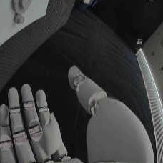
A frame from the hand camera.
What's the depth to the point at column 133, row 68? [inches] About 53.3 inches.
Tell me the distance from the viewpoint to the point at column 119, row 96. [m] About 0.954 meters.
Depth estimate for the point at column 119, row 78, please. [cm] About 108.6 centimeters.
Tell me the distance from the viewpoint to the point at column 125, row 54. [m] About 1.416 meters.
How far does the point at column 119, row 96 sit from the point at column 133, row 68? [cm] About 62.2 centimeters.
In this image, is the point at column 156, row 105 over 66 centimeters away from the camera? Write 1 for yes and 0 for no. 1
